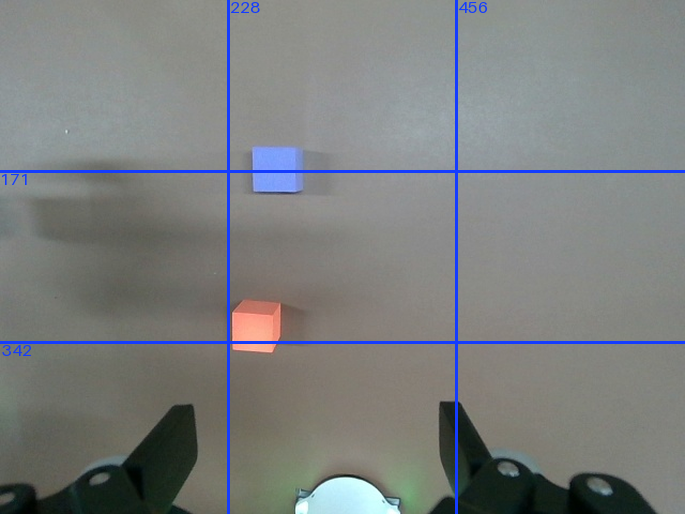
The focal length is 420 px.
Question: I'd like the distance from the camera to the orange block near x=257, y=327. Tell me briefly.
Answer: Approximately 61.7 cm.

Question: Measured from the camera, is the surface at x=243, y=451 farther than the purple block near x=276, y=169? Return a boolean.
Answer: True

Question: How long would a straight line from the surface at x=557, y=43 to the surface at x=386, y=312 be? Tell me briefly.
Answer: 44.7 cm

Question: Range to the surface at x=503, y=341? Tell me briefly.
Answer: About 65.3 cm.

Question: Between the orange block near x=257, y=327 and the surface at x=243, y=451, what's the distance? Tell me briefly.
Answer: Roughly 27.2 cm.

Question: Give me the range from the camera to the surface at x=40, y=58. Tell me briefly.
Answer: Close to 60.7 cm.

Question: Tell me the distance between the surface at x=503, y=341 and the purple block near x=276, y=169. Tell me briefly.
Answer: About 43.5 cm.

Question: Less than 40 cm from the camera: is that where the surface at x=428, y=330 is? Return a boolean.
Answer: False

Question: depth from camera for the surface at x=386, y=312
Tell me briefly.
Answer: It's roughly 65.6 cm from the lens.

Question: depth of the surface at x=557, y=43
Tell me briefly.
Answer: Somewhere near 55.5 cm.

